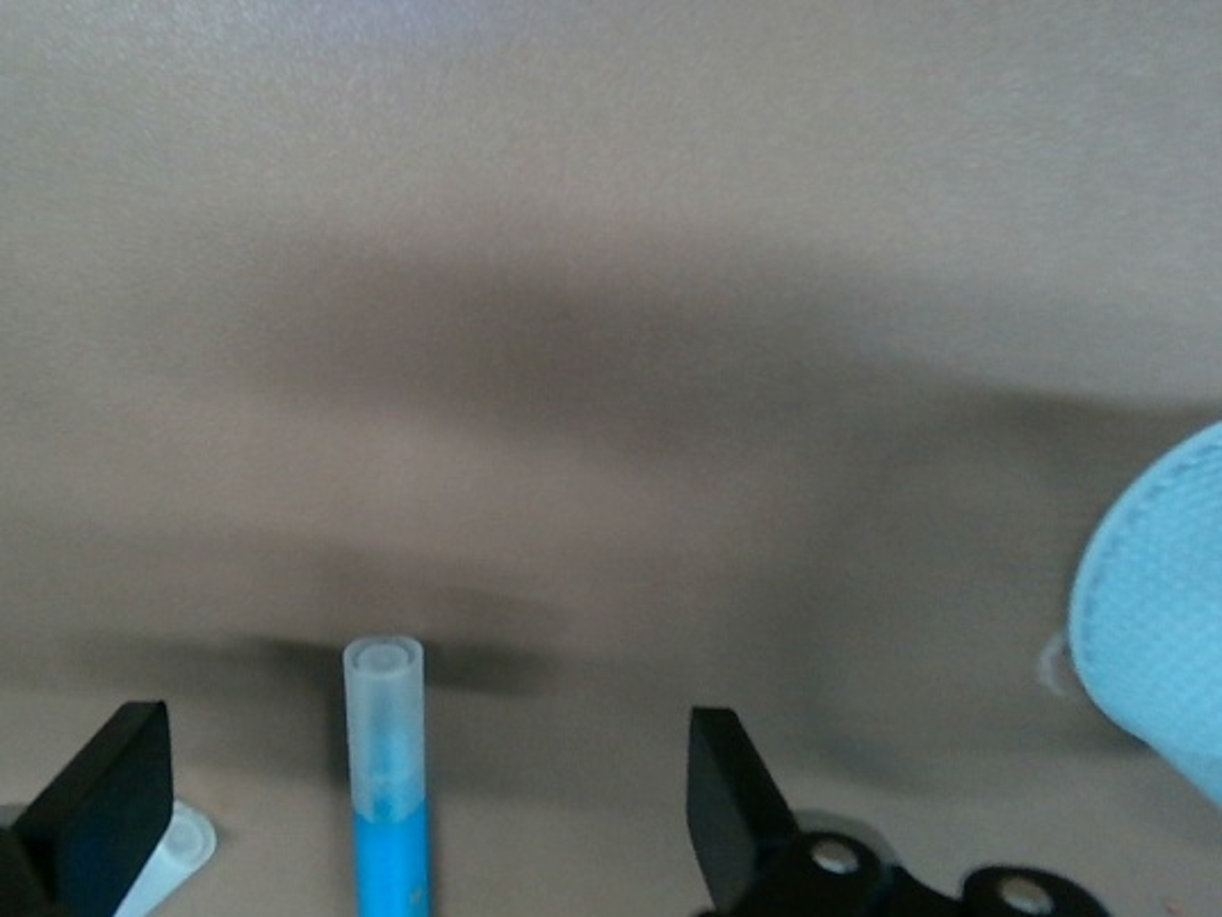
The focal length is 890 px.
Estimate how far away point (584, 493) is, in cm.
17.1
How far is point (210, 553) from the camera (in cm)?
17.2
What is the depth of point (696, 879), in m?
0.20
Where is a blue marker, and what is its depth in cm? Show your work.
Location: (384, 664)
Edges: (353, 795), (426, 793)
Apparent size = sqrt((426 - 353)^2 + (795 - 793)^2) = 73 px
True size ≈ 1.5 cm
Depth = focal length * true size / apparent size = 890 * 1.5 / 73 = 18.3 cm
